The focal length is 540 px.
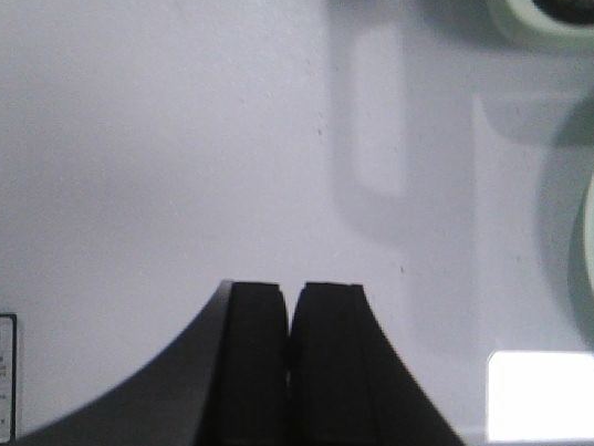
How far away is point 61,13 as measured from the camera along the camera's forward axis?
31.6 cm

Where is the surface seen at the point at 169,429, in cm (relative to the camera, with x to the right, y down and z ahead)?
(-1.6, 2.5, 6.8)

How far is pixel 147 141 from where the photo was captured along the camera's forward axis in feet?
1.02

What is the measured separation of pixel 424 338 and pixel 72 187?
216 millimetres

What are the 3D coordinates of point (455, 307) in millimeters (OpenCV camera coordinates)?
(87, 46, 303)

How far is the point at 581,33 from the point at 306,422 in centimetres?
24.1

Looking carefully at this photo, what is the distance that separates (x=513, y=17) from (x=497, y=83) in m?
0.06

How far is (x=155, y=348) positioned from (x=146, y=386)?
24.0cm

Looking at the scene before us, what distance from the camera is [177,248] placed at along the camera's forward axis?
0.31m

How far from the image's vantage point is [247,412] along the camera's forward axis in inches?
3.04

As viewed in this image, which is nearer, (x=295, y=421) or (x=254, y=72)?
(x=295, y=421)

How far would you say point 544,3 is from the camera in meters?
0.24

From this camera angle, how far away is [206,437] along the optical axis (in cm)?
7.2

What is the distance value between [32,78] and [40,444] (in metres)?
0.30

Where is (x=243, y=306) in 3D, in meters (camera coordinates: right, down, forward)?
(-0.010, 0.016, 0.105)

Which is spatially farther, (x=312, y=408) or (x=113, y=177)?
(x=113, y=177)

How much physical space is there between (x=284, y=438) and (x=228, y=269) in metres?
0.24

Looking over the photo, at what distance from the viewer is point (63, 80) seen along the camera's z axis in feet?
1.03

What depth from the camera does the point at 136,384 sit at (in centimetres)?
7.8

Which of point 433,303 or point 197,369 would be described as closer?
point 197,369

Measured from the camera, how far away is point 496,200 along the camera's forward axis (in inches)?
11.95
